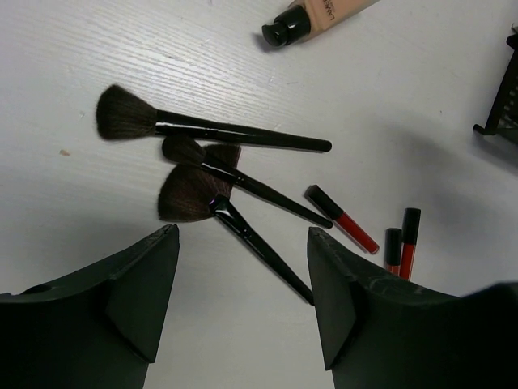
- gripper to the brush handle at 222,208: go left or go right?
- left
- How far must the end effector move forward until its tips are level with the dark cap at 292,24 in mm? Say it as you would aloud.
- one hundred sixty-five millimetres
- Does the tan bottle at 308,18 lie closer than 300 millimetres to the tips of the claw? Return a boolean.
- true
